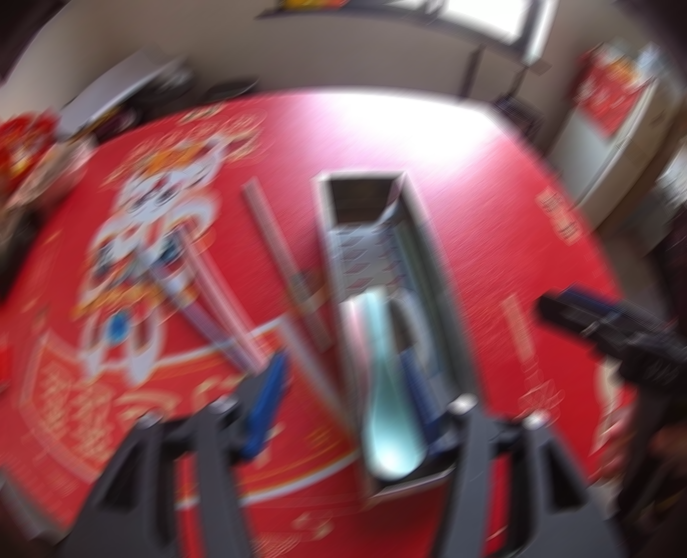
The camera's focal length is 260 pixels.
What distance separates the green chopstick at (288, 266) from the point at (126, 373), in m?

~0.195 metres

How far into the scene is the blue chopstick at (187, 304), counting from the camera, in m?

~0.215 metres

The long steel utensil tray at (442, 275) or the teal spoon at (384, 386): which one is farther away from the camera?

The long steel utensil tray

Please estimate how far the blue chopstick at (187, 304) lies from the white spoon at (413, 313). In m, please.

~0.201 metres

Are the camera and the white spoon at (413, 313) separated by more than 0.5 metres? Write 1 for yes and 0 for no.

0

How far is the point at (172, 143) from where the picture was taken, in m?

~0.357 metres

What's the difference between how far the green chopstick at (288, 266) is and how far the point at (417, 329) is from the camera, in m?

~0.036 metres

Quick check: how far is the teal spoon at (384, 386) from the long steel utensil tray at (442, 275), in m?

~0.099 metres

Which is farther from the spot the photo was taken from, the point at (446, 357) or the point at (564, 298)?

The point at (446, 357)

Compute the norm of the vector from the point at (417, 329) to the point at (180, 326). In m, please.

~0.209 metres

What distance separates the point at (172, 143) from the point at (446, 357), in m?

~0.530 metres

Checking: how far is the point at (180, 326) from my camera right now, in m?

~0.209 metres

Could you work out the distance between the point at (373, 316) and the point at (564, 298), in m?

~0.133 metres

